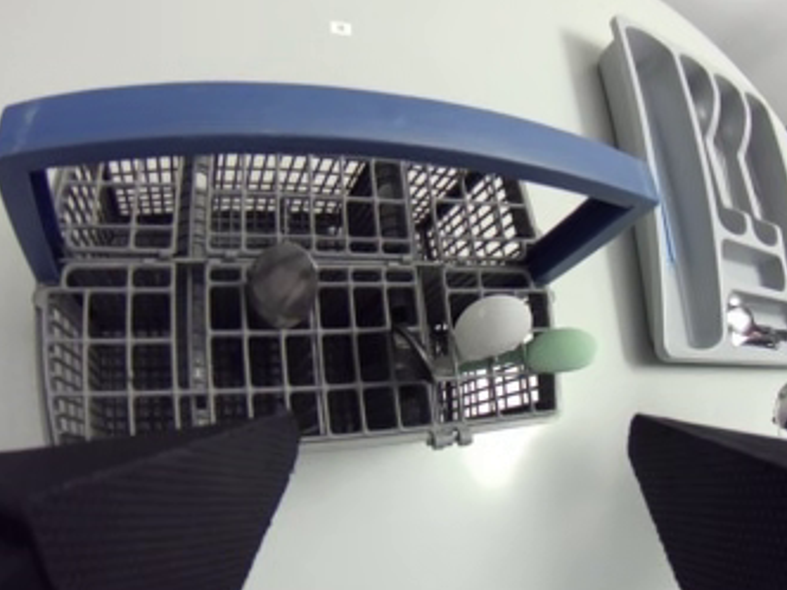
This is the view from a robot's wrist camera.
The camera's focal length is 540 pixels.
> Imagine looking back at the camera from the far side of the scene. Would the dark spoon located at (285, 278) be on your left or right compared to the white spoon located at (491, 328)?
right
> If this photo were rotated 180 degrees, which side of the dark spoon located at (285, 278) would the white spoon located at (491, 328) be on: left or right?
left
